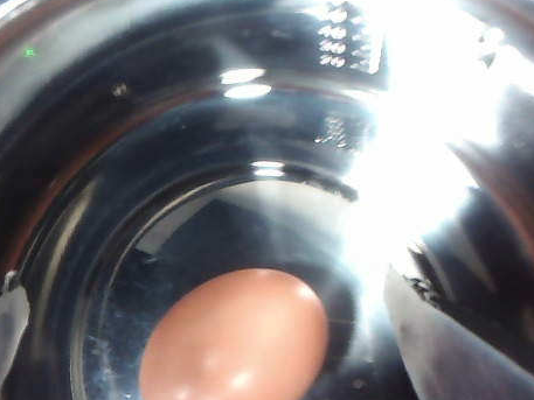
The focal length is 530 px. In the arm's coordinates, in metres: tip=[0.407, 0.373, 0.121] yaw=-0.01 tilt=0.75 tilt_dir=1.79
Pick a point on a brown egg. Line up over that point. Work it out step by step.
Brown egg: at (235, 346)
Going straight down, the gripper lands at: (215, 292)
Error right in the picture: about 0.005 m
Error up in the picture: about -0.014 m
Picture right, in the arm's axes = (cos(yaw), sin(yaw)) = (cos(-0.01), sin(-0.01)) = (1.000, -0.010)
Picture up, in the arm's axes = (-sin(yaw), cos(yaw)) = (0.010, 1.000)
Move = error right * picture right + error up * picture up = 0.005 * (1.000, -0.010) + (-0.014) * (0.010, 1.000) = (0.005, -0.014) m
Goal = tip + move = (0.407, 0.373) + (0.005, -0.014) = (0.412, 0.359) m
Distance to move = sqrt(0.005^2 + (-0.014)^2) = 0.015 m
Lined up to begin with (within 0.02 m)? 0.015 < 0.02, so yes
